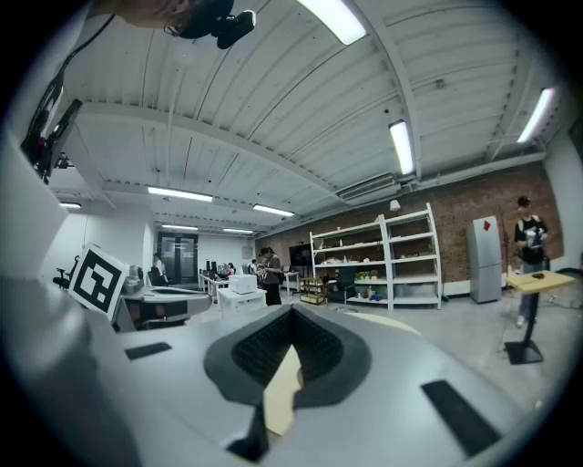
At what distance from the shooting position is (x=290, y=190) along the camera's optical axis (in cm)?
318.4

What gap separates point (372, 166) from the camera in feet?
7.63

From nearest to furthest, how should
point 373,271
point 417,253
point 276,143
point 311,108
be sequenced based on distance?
point 311,108
point 276,143
point 417,253
point 373,271

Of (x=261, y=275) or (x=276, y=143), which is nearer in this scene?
(x=276, y=143)

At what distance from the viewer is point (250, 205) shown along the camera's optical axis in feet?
12.26

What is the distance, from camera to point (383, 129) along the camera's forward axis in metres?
1.45

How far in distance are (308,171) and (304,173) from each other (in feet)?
0.49

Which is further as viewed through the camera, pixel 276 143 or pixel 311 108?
pixel 276 143

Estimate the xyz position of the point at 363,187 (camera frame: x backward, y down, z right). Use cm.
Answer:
(-271.9, -105.5, 153.3)

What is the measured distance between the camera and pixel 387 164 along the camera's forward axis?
2.23 metres

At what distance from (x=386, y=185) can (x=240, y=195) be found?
3361 millimetres

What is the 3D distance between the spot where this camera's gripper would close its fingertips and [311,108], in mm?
1902

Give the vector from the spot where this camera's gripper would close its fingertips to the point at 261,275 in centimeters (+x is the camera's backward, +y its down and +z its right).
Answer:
(-244.4, 72.4, -59.1)

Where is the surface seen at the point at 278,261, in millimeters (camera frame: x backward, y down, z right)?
(-2666, 507, -289)

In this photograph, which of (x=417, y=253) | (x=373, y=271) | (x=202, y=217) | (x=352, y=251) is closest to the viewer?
(x=417, y=253)

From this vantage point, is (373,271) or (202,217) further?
(202,217)

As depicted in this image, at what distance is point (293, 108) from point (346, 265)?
10.516 feet

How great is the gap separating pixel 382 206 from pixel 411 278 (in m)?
1.86

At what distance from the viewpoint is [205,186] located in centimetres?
258.6

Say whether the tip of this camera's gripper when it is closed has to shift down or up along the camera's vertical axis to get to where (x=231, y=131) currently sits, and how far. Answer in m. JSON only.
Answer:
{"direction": "up", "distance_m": 1.409}

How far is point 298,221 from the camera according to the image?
511.7 centimetres

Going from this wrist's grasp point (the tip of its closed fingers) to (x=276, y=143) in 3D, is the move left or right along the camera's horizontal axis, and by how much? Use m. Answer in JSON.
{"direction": "left", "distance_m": 0.233}

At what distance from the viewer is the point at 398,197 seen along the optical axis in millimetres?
2814

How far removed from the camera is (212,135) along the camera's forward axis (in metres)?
1.28

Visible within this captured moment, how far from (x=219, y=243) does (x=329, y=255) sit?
4.41 m

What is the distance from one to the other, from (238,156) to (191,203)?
2320 millimetres

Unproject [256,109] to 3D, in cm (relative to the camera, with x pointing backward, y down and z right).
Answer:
(-120.3, -142.4, -41.3)
